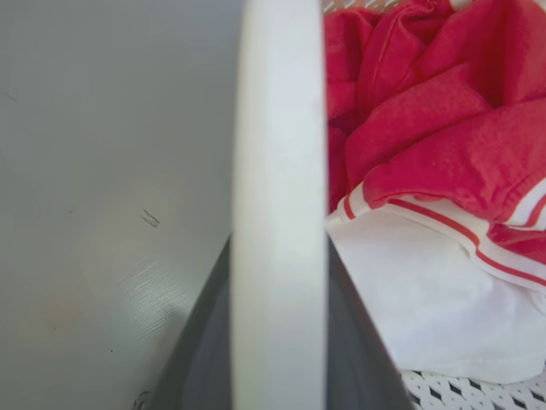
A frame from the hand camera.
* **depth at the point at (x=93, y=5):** 29.5 cm.
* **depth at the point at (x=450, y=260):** 15.7 cm.
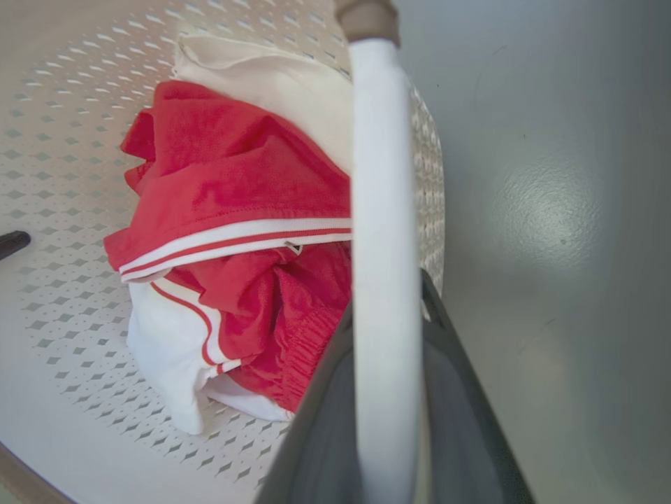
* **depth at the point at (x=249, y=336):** 17.5 cm.
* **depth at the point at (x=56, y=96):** 22.7 cm.
